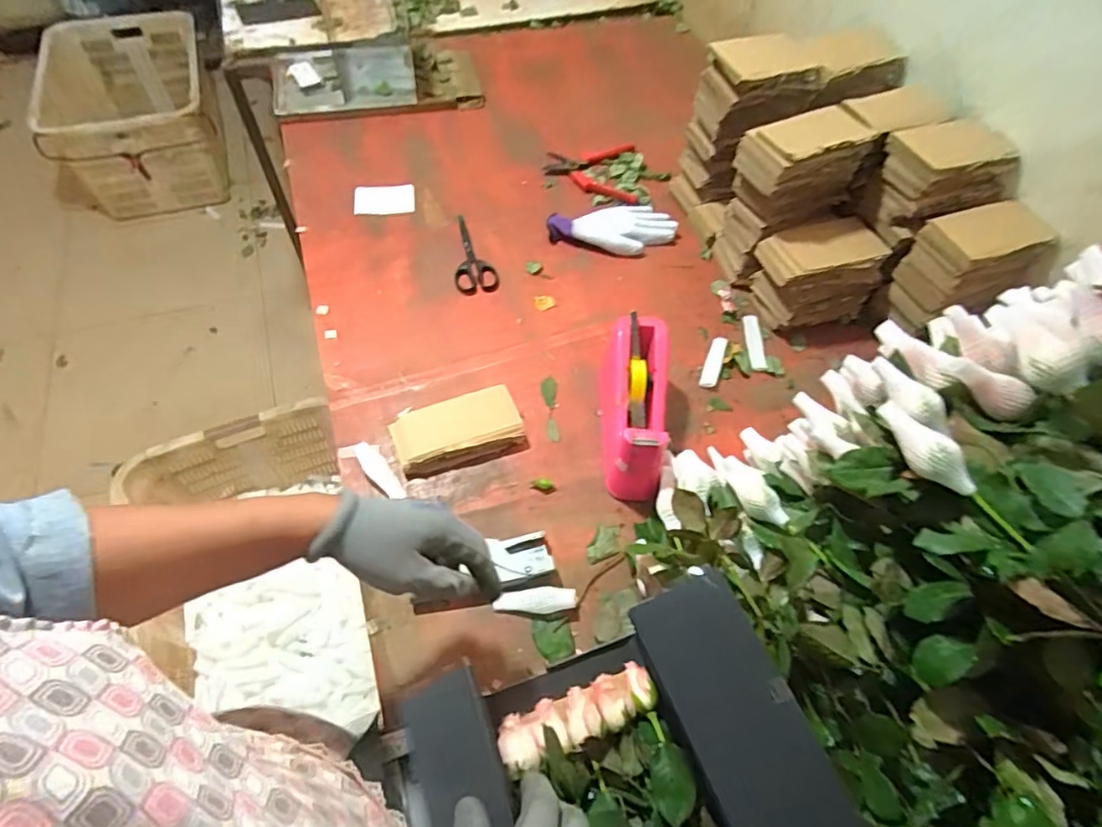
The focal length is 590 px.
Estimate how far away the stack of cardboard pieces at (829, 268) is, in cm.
84.1
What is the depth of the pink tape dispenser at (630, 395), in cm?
70.1
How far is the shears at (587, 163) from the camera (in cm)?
102.8
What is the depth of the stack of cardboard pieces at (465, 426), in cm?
72.6
